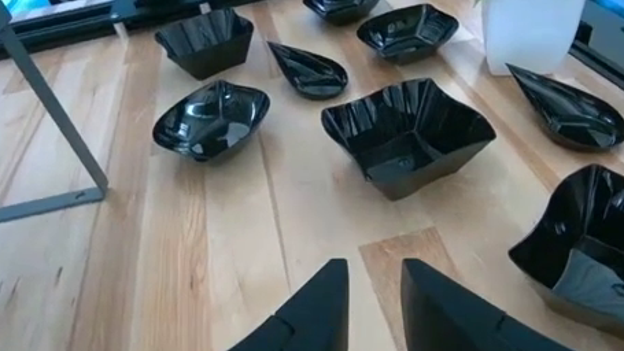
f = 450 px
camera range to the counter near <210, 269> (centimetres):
26
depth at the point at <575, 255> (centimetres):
22
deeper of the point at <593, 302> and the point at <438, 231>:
point at <438, 231>
